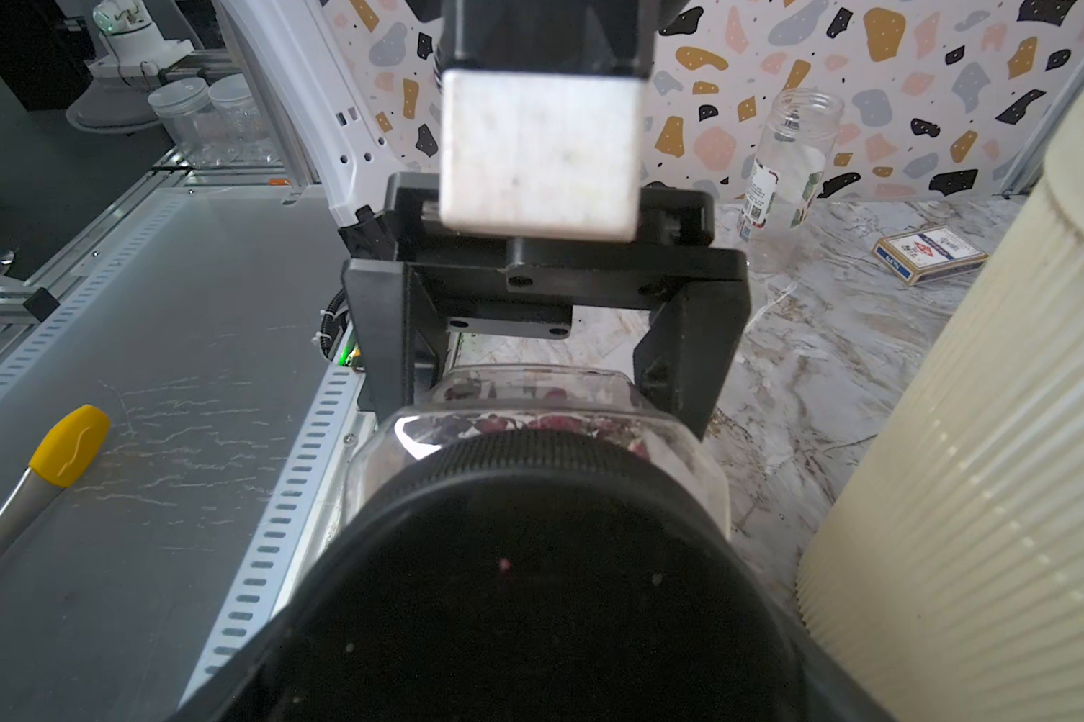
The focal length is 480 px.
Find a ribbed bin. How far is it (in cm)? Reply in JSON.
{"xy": [1018, 561], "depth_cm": 16.4}
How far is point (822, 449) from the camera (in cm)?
40.4
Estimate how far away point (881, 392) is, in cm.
43.5
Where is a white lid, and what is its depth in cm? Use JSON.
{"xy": [182, 96], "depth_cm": 74.8}
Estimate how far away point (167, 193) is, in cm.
75.1
